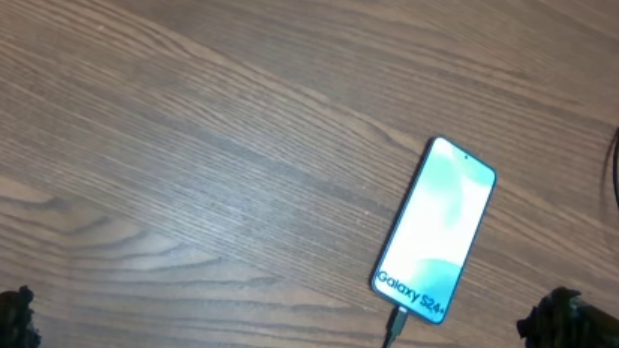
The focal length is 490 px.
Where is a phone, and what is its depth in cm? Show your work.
Location: (418, 272)
Opposite edges: (404, 306), (468, 154)
Size in pixels = sqrt((468 - 404)^2 + (306 - 154)^2) = 165 px
Physical size: about 15.3 cm
Depth = focal length * physical size / size in pixels = 490 * 15.3 / 165 = 45.4 cm
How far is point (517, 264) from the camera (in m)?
0.46
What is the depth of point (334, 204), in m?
0.42
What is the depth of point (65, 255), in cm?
35.8
